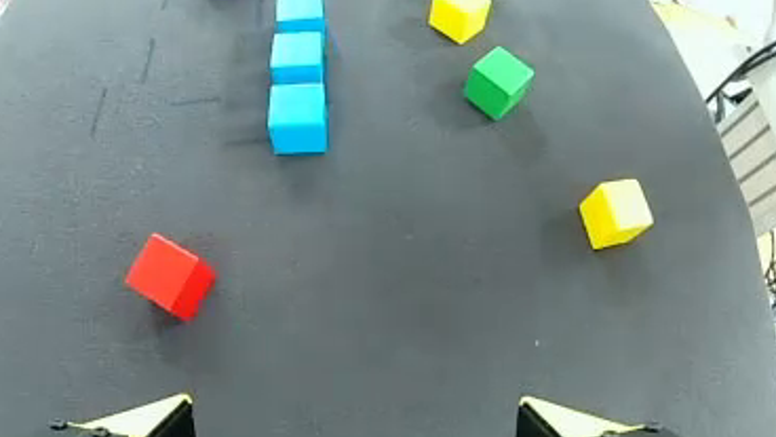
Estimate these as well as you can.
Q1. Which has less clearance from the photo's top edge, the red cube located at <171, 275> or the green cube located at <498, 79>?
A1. the green cube

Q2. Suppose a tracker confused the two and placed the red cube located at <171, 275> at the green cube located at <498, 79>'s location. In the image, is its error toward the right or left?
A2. right

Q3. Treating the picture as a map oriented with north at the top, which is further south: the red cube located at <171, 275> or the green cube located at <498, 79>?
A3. the red cube

